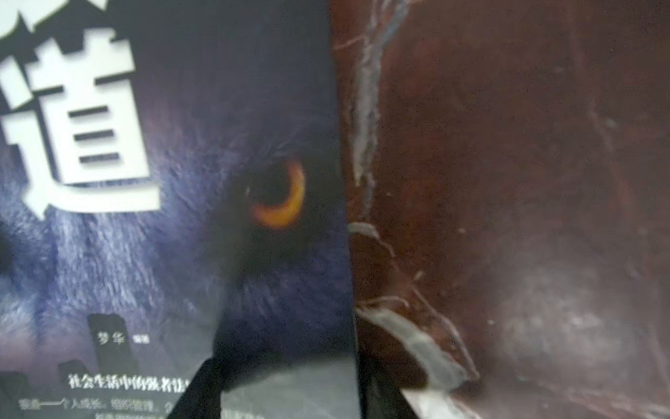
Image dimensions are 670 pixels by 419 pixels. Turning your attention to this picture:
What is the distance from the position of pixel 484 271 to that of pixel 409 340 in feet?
0.089

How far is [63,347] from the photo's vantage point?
0.310 ft

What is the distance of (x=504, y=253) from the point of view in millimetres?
84

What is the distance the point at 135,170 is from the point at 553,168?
0.317 ft

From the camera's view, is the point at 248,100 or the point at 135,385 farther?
the point at 135,385

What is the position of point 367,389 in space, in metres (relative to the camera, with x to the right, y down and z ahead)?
(0.008, 0.043, 0.091)

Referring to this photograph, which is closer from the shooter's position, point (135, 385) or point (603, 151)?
point (603, 151)

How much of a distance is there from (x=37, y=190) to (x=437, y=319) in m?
0.114

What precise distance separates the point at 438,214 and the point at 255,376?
2.46 inches

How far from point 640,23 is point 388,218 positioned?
0.058 m

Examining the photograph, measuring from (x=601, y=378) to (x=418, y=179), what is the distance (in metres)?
0.060

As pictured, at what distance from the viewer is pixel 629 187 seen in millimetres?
76

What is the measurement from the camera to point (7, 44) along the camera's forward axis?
6.8cm

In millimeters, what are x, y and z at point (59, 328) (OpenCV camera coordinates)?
(-85, 35, 93)

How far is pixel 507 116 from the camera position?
0.075 m

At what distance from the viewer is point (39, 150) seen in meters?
0.077

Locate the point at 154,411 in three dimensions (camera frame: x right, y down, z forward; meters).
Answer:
(-0.056, 0.058, 0.099)

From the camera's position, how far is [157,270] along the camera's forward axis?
0.085 meters

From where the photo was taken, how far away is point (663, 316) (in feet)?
0.269

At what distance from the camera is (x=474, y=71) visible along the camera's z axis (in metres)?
0.074

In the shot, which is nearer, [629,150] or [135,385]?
[629,150]
